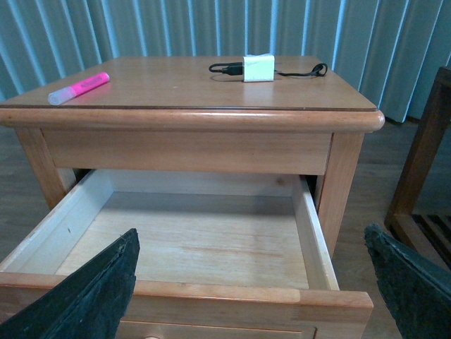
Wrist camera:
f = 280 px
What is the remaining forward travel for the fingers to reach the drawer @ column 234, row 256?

approximately 210 mm

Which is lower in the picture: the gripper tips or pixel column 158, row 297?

pixel column 158, row 297

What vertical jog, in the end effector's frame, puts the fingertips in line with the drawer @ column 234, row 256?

down: 232 mm

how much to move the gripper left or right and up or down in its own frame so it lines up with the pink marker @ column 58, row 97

left: 228 mm / down: 27 mm

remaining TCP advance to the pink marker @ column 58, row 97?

approximately 289 mm

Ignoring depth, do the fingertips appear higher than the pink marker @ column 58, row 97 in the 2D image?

no

